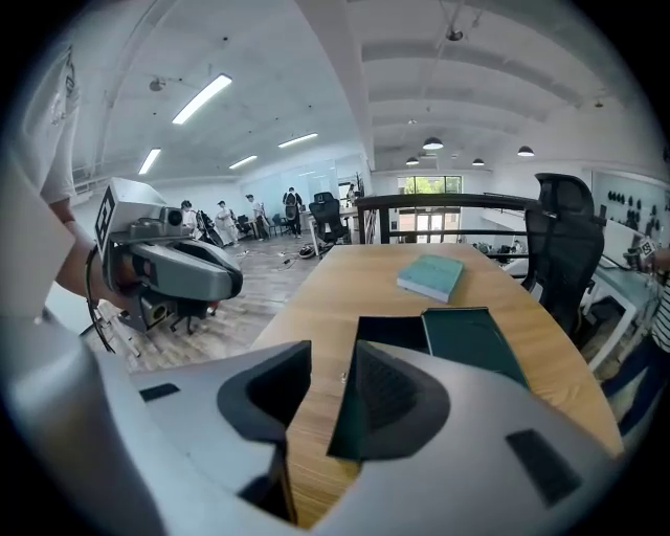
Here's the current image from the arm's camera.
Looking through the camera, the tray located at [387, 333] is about 0.298 m away.
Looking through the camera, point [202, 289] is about 0.098 m away.
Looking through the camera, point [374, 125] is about 3.761 m away.
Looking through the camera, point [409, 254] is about 0.692 m away.
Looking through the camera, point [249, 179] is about 5.165 m away.
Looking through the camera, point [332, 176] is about 4.768 m away.
